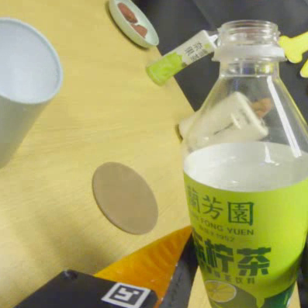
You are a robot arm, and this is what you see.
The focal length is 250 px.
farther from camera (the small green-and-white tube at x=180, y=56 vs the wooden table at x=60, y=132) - the small green-and-white tube
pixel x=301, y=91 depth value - 664 mm
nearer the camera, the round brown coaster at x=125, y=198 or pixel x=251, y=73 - pixel x=251, y=73
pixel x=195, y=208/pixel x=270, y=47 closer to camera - pixel x=270, y=47
